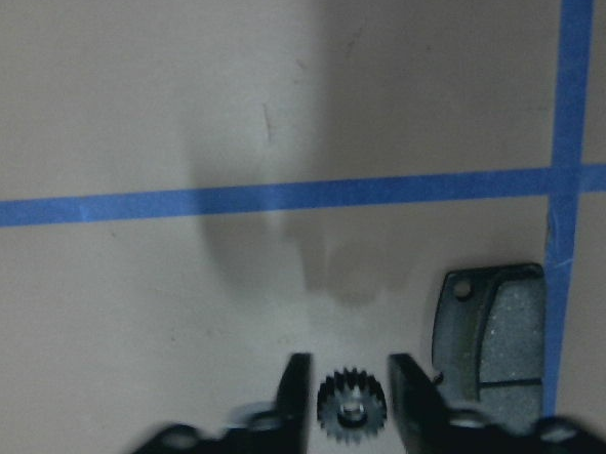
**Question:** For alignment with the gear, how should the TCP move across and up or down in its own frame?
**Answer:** Roughly 0.0 cm left and 0.5 cm down.

